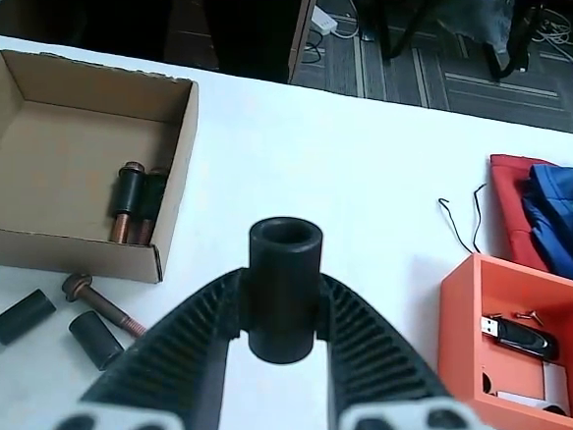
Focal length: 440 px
Query: Camera-to-spot at (54, 229) range?
A) 14.4cm
B) 31.4cm
C) 68.3cm
Result: B)
Query: Give the depth of the spot at (95, 55) relative to the camera.
A) 77.2cm
B) 12.1cm
C) 22.4cm
D) 41.6cm
Result: D)
Query: Which of the two, the spot at (34, 408) or the spot at (500, 221), is further from the camera?
A) the spot at (34, 408)
B) the spot at (500, 221)
Result: B)
Query: How far from the spot at (534, 195) is the spot at (95, 55)?
A) 66.9cm
B) 41.2cm
Result: B)
Query: How far away from the viewer does the spot at (487, 30) sit?
A) 76.8cm
B) 159.9cm
C) 332.8cm
D) 36.9cm
Result: B)
Query: Checking: how far is the spot at (367, 81) from my camera right now?
A) 139.7cm
B) 74.9cm
Result: A)
Query: For this image, determine the depth of the spot at (534, 195).
A) 38.0cm
B) 18.6cm
C) 4.5cm
D) 9.1cm
Result: A)
